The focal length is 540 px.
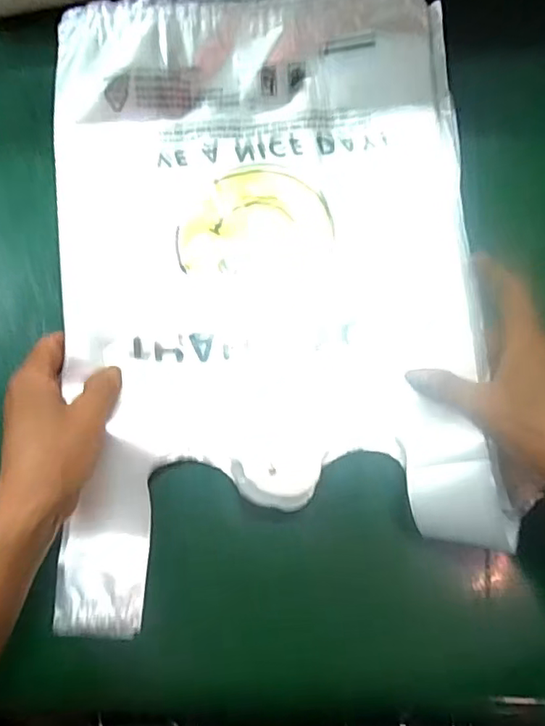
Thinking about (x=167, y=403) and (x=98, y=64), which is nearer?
(x=167, y=403)

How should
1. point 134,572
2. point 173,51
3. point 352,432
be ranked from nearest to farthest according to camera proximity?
point 134,572
point 352,432
point 173,51

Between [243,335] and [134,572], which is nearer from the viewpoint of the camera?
[134,572]

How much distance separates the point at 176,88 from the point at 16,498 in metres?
0.337

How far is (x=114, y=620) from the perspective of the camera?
357 mm

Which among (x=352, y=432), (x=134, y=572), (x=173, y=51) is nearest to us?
(x=134, y=572)

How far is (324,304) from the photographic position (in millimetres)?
427

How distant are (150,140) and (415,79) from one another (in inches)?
8.53

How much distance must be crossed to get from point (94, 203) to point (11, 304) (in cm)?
10.0

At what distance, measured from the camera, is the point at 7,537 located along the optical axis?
0.950 ft

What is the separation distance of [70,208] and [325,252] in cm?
19.8

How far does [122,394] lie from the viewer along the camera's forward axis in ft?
1.281

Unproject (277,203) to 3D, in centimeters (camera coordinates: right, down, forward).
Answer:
(0.4, -12.3, 44.1)

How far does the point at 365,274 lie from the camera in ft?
1.403

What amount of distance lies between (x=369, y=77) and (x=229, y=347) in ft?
0.807

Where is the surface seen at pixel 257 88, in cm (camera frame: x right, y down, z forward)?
(-1.2, -21.7, 45.8)

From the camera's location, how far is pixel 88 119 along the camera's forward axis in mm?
437

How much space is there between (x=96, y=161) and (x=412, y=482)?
340mm

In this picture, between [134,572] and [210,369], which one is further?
[210,369]

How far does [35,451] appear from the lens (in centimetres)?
31.7

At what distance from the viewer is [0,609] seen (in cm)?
28.7

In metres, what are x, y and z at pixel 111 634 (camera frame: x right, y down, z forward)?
(-0.112, 0.189, 0.359)

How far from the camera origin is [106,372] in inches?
14.85
